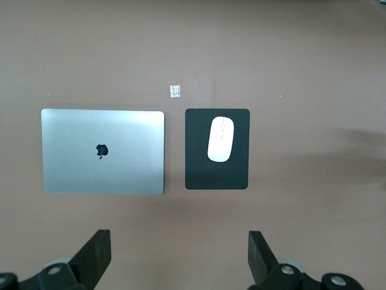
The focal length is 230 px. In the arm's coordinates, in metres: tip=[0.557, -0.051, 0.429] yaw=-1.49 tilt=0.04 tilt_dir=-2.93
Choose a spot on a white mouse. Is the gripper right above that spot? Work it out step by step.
White mouse: at (221, 139)
Going straight down, the gripper lands at: (190, 151)
Error right in the image ≈ 0.080 m
Error up in the image ≈ 0.028 m
Image right, in the arm's axes = (cos(yaw), sin(yaw)) = (cos(-1.49), sin(-1.49)) = (0.081, -0.997)
Image up, in the arm's axes = (-sin(yaw), cos(yaw)) = (0.997, 0.081)
Move = error right × image right + error up × image up = 0.080 × (0.081, -0.997) + 0.028 × (0.997, 0.081) = (0.034, -0.077) m
New position = tip + move = (0.557, -0.051) + (0.034, -0.077) = (0.591, -0.128) m
Distance to move = √(0.034² + (-0.077)²) = 0.084 m
Lined up (within 0.02 m)? 0.084 ≥ 0.02, so no
